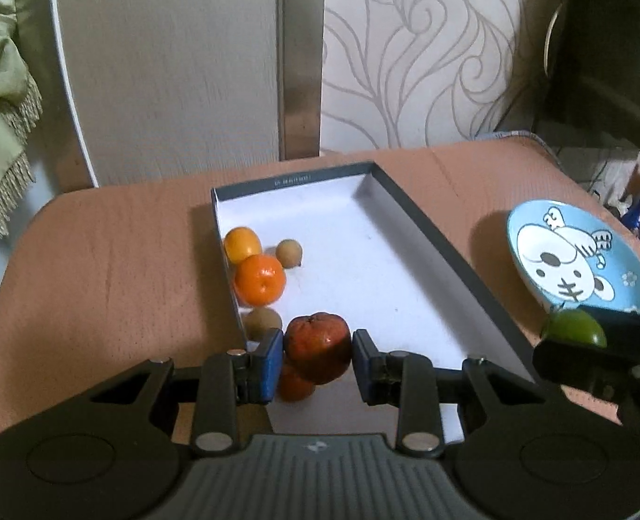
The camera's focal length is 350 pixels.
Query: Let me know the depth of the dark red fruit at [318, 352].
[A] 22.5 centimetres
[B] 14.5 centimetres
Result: [B]
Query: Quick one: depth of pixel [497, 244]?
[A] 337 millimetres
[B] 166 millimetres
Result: [A]
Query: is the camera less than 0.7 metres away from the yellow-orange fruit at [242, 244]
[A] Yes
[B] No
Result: [A]
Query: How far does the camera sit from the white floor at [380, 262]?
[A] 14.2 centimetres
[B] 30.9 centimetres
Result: [B]
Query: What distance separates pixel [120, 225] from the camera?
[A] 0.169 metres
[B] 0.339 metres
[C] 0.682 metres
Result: [B]
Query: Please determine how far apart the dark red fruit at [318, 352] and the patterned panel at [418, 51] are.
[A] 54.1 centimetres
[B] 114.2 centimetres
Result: [A]
